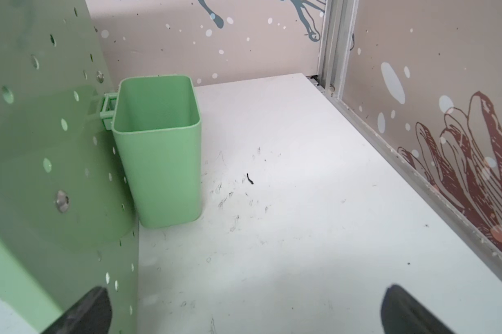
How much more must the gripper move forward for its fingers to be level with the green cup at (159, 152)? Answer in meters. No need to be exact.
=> 0.11
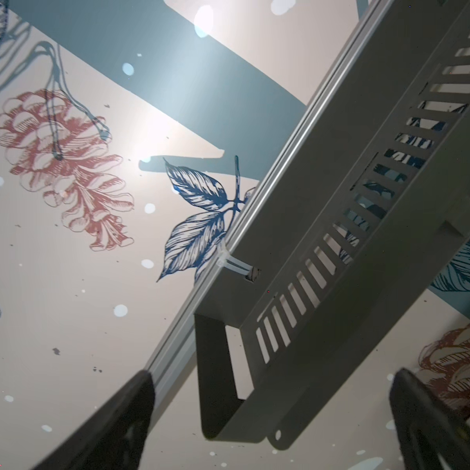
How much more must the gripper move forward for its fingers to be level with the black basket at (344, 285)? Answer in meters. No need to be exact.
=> 0.05
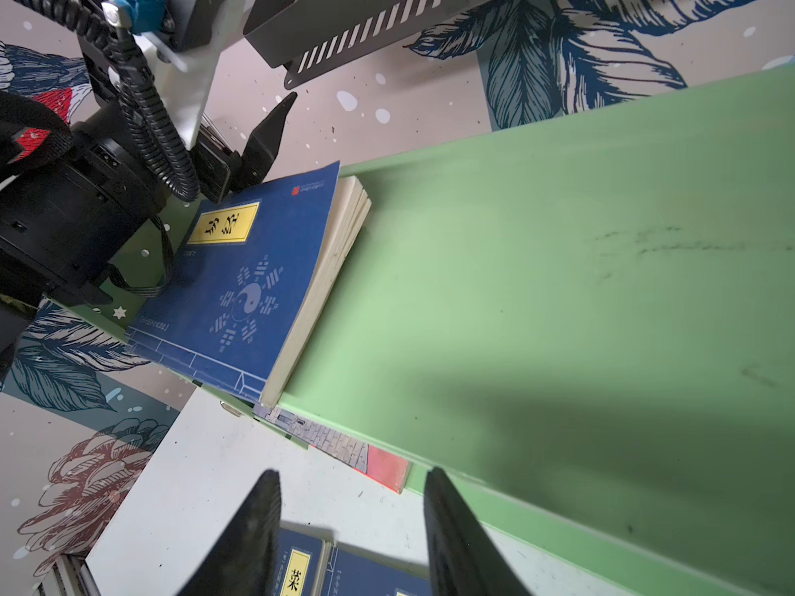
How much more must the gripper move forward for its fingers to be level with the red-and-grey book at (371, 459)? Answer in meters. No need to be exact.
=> 0.13
